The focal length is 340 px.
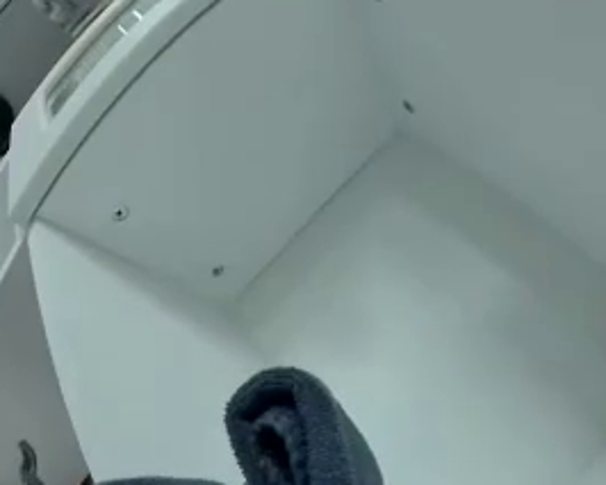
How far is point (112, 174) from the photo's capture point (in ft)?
0.862

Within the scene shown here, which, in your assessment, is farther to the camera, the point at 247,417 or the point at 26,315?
the point at 26,315

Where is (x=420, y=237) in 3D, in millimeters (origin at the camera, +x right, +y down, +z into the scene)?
(121, -8, 353)

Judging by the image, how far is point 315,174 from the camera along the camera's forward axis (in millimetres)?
394

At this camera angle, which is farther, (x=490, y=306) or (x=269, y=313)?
(x=269, y=313)

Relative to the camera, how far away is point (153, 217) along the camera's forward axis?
0.303 metres

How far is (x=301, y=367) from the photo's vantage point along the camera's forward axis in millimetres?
344

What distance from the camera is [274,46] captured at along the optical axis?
29.0 centimetres

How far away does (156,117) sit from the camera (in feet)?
0.864

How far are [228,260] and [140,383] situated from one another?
8.31 inches

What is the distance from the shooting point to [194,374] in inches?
9.24

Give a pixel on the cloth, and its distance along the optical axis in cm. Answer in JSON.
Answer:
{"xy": [306, 467], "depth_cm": 7.8}

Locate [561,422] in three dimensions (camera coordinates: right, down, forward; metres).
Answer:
(0.219, 0.135, 0.213)

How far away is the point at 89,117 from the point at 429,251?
0.311m

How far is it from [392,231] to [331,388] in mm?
180

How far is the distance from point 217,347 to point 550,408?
0.303 meters

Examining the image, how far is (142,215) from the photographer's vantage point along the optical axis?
295 mm

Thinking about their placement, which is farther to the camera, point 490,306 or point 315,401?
point 490,306
